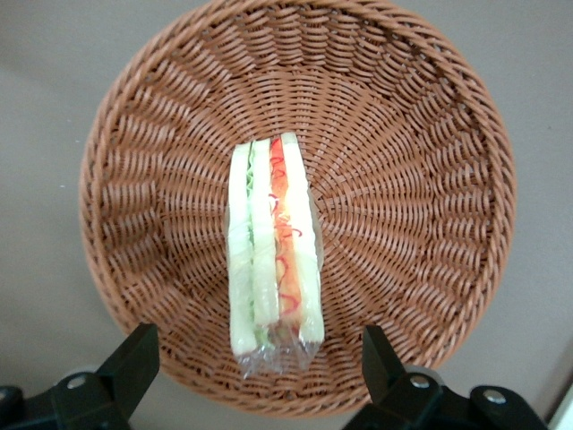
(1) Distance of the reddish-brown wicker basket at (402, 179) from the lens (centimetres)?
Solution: Around 27.0 centimetres.
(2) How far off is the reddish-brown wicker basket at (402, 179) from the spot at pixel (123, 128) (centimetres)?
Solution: My estimate is 20.5 centimetres.
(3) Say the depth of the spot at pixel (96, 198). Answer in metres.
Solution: It's about 0.229 metres away.
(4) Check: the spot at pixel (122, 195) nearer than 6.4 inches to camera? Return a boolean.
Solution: False
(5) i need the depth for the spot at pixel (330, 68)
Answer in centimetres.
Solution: I'd say 26.3 centimetres.
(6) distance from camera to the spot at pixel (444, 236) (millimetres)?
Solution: Its depth is about 267 millimetres.
